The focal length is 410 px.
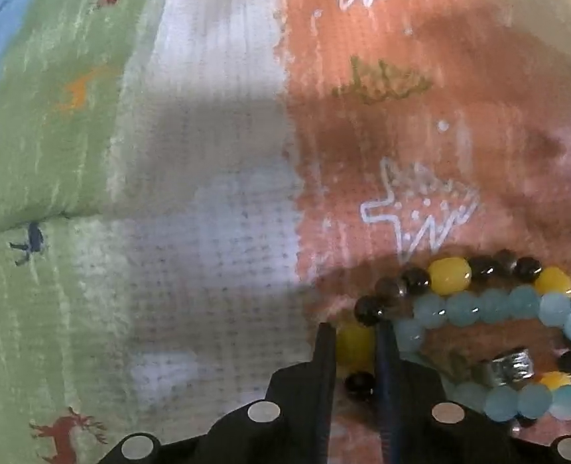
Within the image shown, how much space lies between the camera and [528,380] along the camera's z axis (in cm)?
10.4

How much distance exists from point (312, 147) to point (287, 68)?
0.053 metres

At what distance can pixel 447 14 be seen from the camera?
167 mm

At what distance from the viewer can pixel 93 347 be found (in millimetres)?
128

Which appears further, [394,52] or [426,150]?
[394,52]

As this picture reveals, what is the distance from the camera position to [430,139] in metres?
0.134

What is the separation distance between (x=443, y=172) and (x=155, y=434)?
134 millimetres

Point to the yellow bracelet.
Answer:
[450,275]

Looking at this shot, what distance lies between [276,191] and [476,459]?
3.87 inches

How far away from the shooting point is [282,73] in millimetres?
166

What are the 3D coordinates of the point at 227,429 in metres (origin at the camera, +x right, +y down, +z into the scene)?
(-0.012, 0.038, 0.072)

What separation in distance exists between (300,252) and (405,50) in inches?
4.13

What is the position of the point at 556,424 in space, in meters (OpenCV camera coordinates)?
(0.087, 0.065, 0.102)

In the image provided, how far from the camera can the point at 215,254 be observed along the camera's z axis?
13.0cm

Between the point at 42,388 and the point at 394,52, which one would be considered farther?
the point at 394,52

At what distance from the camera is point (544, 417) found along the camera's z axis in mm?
103

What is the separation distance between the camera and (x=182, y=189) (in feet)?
0.453
